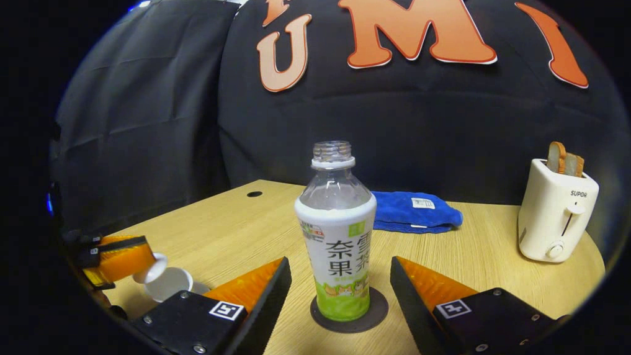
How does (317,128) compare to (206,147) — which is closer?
(317,128)

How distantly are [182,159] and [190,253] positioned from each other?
0.635 metres

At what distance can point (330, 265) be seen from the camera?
122mm

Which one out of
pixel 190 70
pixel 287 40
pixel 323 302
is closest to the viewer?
pixel 323 302

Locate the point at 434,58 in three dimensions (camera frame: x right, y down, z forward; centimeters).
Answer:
(22.8, -27.4, 27.7)

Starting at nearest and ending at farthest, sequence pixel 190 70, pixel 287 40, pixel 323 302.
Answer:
pixel 323 302 < pixel 287 40 < pixel 190 70

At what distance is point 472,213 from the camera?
1.008ft

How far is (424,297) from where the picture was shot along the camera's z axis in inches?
2.95

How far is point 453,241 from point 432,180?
182mm

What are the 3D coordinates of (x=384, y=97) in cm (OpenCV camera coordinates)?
(14.6, -20.0, 38.2)

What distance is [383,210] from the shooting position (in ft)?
1.204

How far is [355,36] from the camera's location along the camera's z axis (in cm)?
35.3

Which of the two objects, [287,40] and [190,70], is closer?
[287,40]

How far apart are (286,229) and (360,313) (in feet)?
0.831

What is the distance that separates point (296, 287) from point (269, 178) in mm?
553

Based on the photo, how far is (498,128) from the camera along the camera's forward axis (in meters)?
0.252

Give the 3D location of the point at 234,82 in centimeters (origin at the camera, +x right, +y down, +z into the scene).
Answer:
(-35.2, -44.3, 69.8)

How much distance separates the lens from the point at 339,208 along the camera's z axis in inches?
4.20

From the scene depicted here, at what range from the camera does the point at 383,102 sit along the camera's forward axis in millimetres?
389

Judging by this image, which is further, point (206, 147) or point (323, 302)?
point (206, 147)

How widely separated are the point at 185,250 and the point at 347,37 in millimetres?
648

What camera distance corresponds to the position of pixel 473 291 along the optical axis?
0.213 ft

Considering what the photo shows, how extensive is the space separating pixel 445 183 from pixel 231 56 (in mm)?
950
